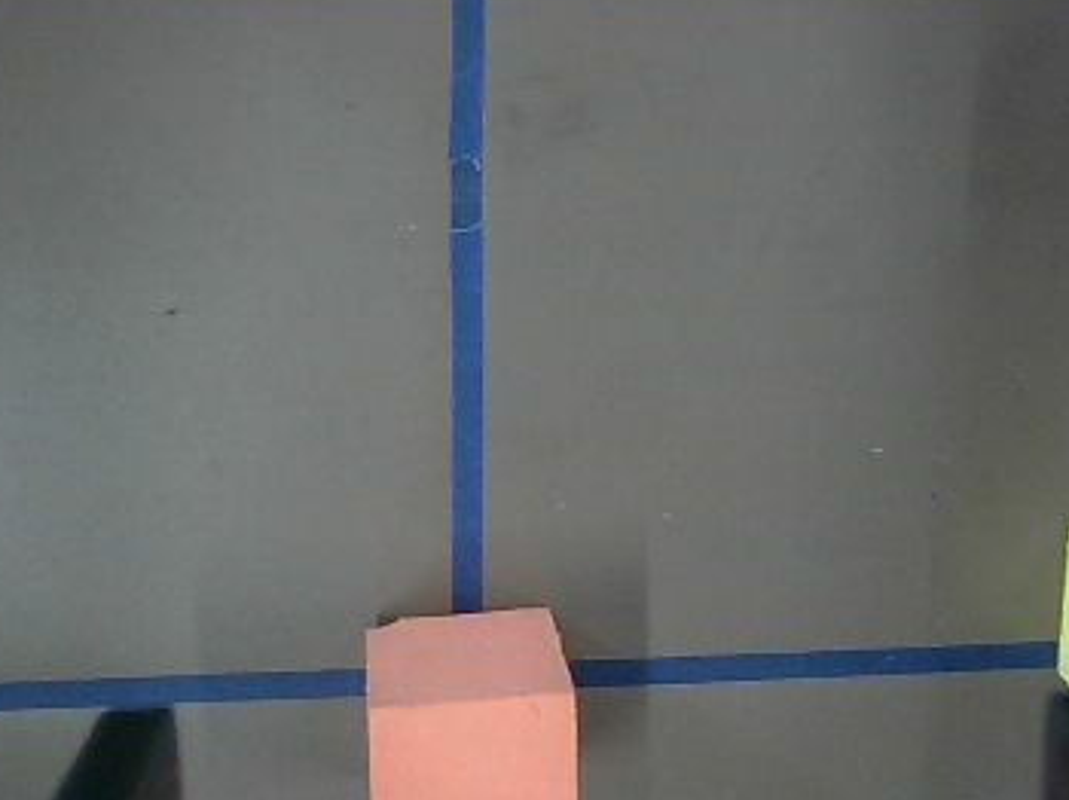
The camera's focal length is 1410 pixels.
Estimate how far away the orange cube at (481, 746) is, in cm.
42.2
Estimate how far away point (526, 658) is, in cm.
44.1
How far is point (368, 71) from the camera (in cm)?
43.8
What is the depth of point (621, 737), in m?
0.488
